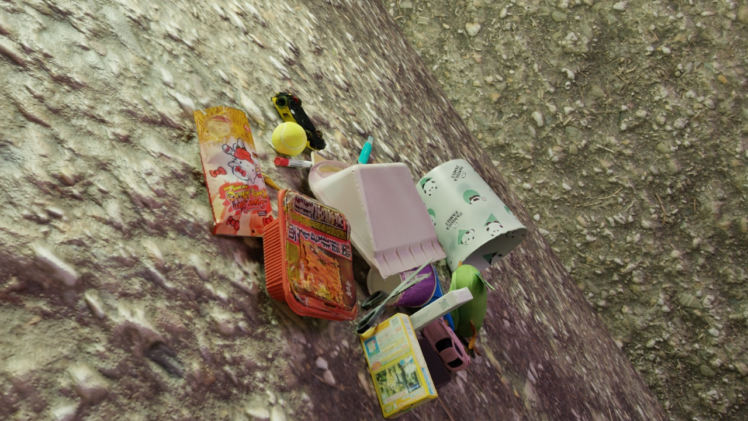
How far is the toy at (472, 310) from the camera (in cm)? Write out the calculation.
Edge pixels: (465, 264), (472, 354)
Physical size ≈ 19.8 cm
Size in the image = sqrt((472 - 465)^2 + (354 - 264)^2) = 90 px
Focal length ≈ 540 px
Depth = focal length * physical size / size in the image = 540 * 19.8 / 90 = 118.8 cm
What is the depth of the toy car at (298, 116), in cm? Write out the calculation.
Edge pixels: (280, 92), (318, 150)
Physical size ≈ 14.6 cm
Size in the image = sqrt((318 - 280)^2 + (150 - 92)^2) = 69 px
Depth = focal length * physical size / size in the image = 540 * 14.6 / 69 = 114.3 cm
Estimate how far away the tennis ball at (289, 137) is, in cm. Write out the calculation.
Edge pixels: (271, 139), (307, 139)
Physical size ≈ 6.8 cm
Size in the image = 307 - 271 = 36 px
Depth = focal length * physical size / size in the image = 540 * 6.8 / 36 = 102.0 cm
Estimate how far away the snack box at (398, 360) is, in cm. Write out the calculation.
Edge pixels: (381, 322), (413, 409)
Physical size ≈ 14.5 cm
Size in the image = sqrt((413 - 381)^2 + (409 - 322)^2) = 93 px
Depth = focal length * physical size / size in the image = 540 * 14.5 / 93 = 84.2 cm
